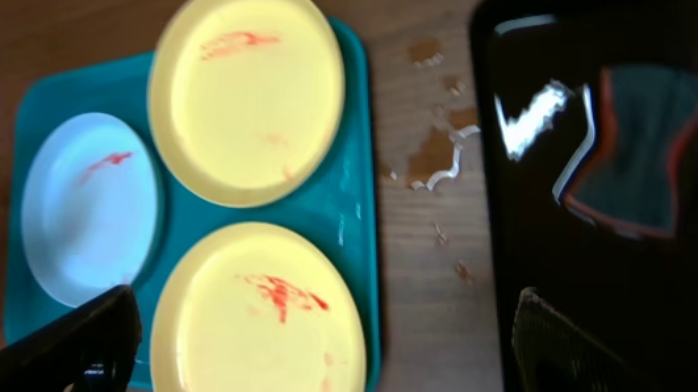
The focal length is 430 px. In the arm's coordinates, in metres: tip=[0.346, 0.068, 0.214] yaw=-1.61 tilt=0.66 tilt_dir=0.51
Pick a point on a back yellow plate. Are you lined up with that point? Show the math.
Back yellow plate: pixel (245, 91)
Spot straight below the gripper: (443, 239)
Offset right in the image ~ -0.162 m
Offset up in the image ~ 0.120 m
Image right, in the arm's axes = (cos(yaw), sin(yaw)) = (cos(-1.61), sin(-1.61)) = (-0.039, -0.999)
Image up, in the arm's axes = (-sin(yaw), cos(yaw)) = (0.999, -0.039)
Move = offset right * image right + offset up * image up = -0.162 * (-0.039, -0.999) + 0.120 * (0.999, -0.039) = (0.126, 0.157) m
New position = tip + move = (0.346, 0.068) + (0.126, 0.157) = (0.472, 0.225) m
Distance to move = sqrt(0.126**2 + 0.157**2) = 0.201 m
Lined up (within 0.02 m)? 0.201 >= 0.02, so no
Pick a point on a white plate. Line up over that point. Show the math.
White plate: pixel (90, 200)
Spot straight below the gripper: (443, 239)
Offset right in the image ~ -0.349 m
Offset up in the image ~ 0.025 m
Image right, in the arm's axes = (cos(yaw), sin(yaw)) = (cos(-1.61), sin(-1.61)) = (-0.039, -0.999)
Image up, in the arm's axes = (-sin(yaw), cos(yaw)) = (0.999, -0.039)
Move = offset right * image right + offset up * image up = -0.349 * (-0.039, -0.999) + 0.025 * (0.999, -0.039) = (0.039, 0.348) m
New position = tip + move = (0.346, 0.068) + (0.039, 0.348) = (0.385, 0.416) m
Distance to move = sqrt(0.039**2 + 0.348**2) = 0.350 m
Lined up before moving (within 0.02 m)? 0.350 >= 0.02, so no
